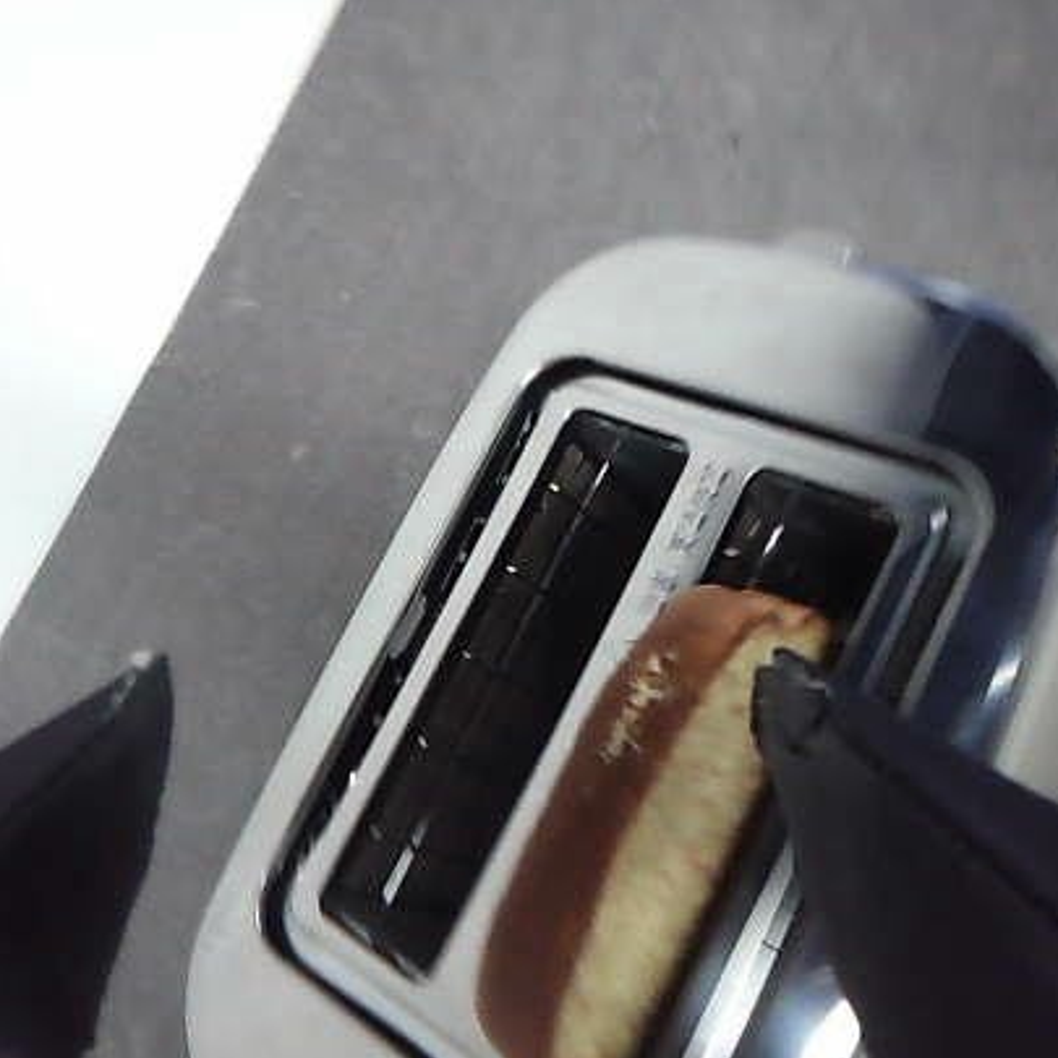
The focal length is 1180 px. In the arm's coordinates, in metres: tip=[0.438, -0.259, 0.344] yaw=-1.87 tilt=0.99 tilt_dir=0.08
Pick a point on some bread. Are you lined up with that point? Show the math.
Bread: at (662, 779)
Where the gripper would land if it went straight down: (979, 993)
Error right in the image ≈ -0.023 m
Error up in the image ≈ 0.022 m
Image right, in the arm's axes = (cos(yaw), sin(yaw)) = (cos(-1.87), sin(-1.87)) = (-0.295, -0.956)
Image up, in the arm's axes = (-sin(yaw), cos(yaw)) = (0.956, -0.295)
Move = error right · image right + error up · image up = -0.023 · (-0.295, -0.956) + 0.022 · (0.956, -0.295) = (0.028, 0.015) m
Target = tip + move = (0.438, -0.259) + (0.028, 0.015) = (0.466, -0.244) m
Length of the move = √(0.028² + 0.015²) = 0.032 m
Lined up (within 0.02 m)? 0.032 ≥ 0.02, so no
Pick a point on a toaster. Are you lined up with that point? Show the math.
Toaster: at (818, 427)
Where the gripper would land if it went straight down: (979, 993)
Error right in the image ≈ 0.017 m, ignoring height (the point only appears left of the landing spot because of the viewpoint)
Error up in the image ≈ 0.103 m
Image right, in the arm's axes = (cos(yaw), sin(yaw)) = (cos(-1.87), sin(-1.87)) = (-0.295, -0.956)
Image up, in the arm's axes = (-sin(yaw), cos(yaw)) = (0.956, -0.295)
Move = error right · image right + error up · image up = 0.017 · (-0.295, -0.956) + 0.103 · (0.956, -0.295) = (0.093, -0.047) m
Target = tip + move = (0.438, -0.259) + (0.093, -0.047) = (0.531, -0.306) m
Length of the move = √(0.093² + (-0.047)²) = 0.104 m
Lined up (within 0.02 m)? 0.104 ≥ 0.02, so no
